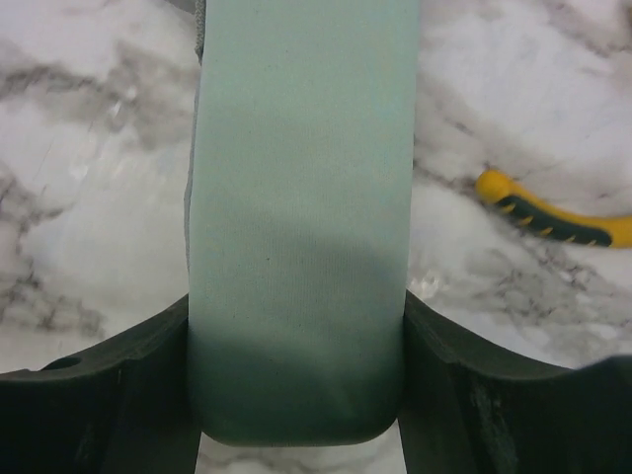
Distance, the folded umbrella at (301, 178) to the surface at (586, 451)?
7.9cm
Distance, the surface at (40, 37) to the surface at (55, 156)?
5.0cm
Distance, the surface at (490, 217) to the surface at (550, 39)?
8.3cm
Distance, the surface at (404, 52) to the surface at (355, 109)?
2.2cm
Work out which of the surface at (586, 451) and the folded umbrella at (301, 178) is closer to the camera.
the surface at (586, 451)
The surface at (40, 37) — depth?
15.8cm
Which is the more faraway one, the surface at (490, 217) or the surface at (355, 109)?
the surface at (490, 217)
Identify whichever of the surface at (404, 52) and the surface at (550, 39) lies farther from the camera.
the surface at (550, 39)
